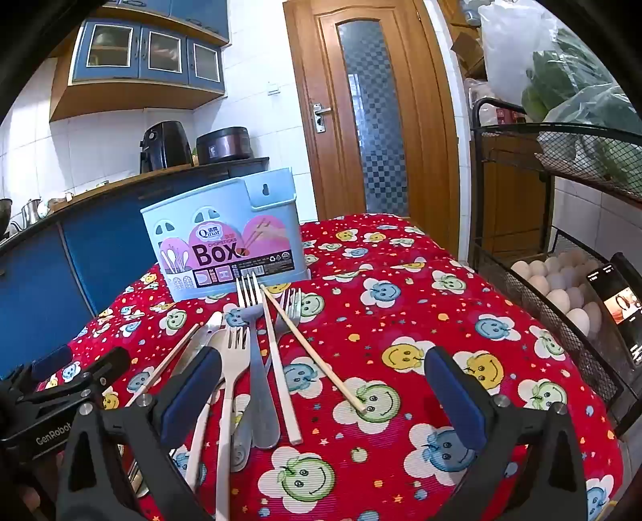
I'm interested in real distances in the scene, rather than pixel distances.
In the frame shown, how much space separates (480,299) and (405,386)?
11.9cm

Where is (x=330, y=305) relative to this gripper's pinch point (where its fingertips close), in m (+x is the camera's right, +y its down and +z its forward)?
(0.007, -0.011, 0.099)

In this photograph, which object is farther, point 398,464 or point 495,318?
point 495,318

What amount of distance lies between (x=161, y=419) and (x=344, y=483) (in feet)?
0.28

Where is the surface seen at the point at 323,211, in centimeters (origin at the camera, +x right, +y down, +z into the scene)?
(0.8, -40.2, 143.8)

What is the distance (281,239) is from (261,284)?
0.06m

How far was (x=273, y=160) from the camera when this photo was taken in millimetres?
1374

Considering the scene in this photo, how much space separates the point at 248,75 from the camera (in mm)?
1113

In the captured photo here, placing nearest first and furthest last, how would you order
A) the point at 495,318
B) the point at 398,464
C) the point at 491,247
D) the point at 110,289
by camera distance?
the point at 398,464, the point at 495,318, the point at 110,289, the point at 491,247

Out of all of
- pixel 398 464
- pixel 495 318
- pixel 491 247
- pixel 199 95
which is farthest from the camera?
pixel 199 95

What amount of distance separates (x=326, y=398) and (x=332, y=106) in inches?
56.26

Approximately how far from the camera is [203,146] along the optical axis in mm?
1092

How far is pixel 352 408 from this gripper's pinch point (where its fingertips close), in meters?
0.04

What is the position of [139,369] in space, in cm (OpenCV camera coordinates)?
(-17.4, 8.7, 17.7)

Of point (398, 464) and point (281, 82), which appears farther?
point (281, 82)

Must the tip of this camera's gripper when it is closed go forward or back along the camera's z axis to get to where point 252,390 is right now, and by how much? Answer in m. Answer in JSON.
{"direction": "forward", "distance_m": 0.022}

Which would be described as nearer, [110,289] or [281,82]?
[110,289]

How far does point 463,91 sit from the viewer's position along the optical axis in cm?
86.2

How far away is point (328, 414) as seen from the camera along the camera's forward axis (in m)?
0.13

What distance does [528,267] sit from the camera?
0.28 m

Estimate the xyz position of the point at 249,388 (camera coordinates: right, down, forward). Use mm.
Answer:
(-51, 77, 154)

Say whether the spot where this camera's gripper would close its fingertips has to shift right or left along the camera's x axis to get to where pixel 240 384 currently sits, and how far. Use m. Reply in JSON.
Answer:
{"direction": "left", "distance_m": 0.059}

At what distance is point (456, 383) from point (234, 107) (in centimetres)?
174.2

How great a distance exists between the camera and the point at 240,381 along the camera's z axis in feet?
0.53

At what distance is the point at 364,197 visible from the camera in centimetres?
135.0

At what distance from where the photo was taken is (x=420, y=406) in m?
0.12

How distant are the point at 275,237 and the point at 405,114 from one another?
1.28 meters
